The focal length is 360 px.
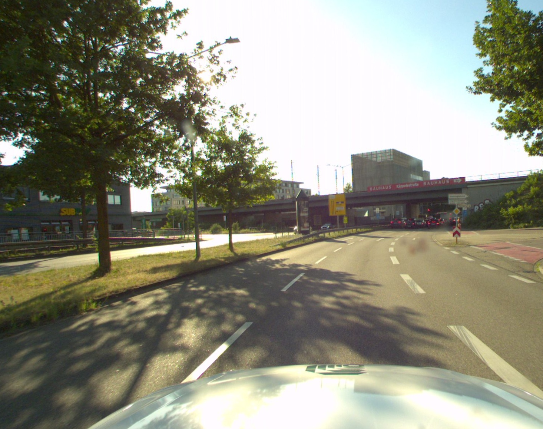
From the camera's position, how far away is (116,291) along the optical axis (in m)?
8.38

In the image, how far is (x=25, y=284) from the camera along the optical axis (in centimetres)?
1039

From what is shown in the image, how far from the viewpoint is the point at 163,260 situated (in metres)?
16.4

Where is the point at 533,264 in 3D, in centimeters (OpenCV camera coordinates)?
(1030, 192, 1261)

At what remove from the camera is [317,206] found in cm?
7681

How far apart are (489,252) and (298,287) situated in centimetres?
1331

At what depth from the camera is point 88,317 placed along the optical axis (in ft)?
22.1

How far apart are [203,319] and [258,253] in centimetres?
1225

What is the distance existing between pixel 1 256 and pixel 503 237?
34.1 m

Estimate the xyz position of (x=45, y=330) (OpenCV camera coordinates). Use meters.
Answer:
(-3.31, 1.74, 5.98)

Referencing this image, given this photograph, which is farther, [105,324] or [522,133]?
[522,133]

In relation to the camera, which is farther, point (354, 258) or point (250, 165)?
point (250, 165)

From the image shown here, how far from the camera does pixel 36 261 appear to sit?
20.6 metres

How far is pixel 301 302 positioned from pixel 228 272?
18.2ft

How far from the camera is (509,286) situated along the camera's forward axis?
8178 millimetres

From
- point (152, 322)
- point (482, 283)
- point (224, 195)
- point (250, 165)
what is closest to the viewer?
point (152, 322)

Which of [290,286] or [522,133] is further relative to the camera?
[522,133]

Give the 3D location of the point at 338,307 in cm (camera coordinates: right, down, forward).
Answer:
(133, 178, 682)

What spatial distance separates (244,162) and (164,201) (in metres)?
6.78

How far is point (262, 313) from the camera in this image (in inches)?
257

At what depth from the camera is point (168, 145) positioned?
13.4 m

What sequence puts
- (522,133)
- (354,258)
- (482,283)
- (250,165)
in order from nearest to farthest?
(482,283), (522,133), (354,258), (250,165)

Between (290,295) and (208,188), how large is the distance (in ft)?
45.4
